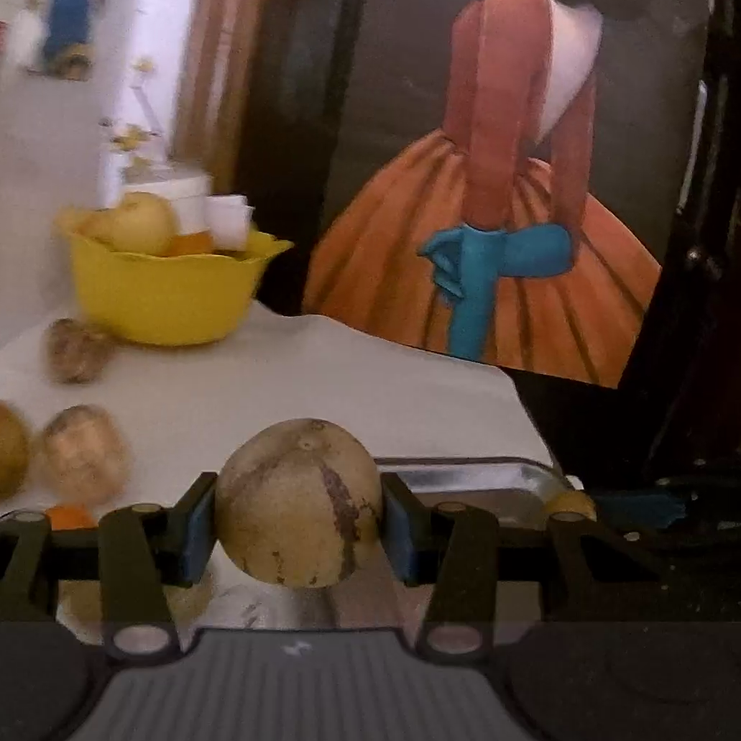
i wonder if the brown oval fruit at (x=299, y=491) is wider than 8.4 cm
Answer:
no
